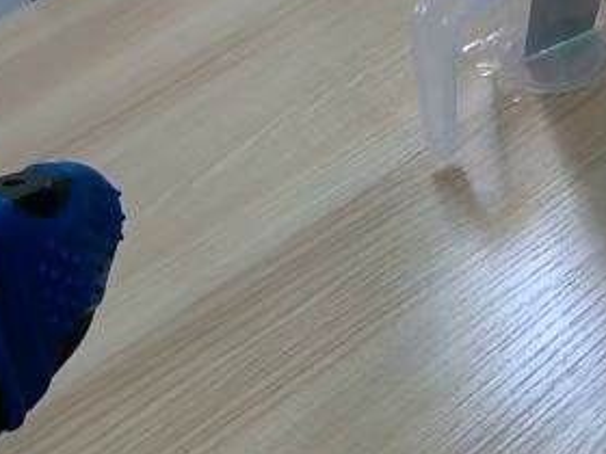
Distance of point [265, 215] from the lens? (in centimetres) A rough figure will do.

44 centimetres.

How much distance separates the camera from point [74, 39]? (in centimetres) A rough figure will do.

63 centimetres.

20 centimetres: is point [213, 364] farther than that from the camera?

Yes.

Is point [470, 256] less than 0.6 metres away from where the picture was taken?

Yes.

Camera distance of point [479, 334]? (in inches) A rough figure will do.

14 inches.

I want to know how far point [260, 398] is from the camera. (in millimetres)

367 millimetres.

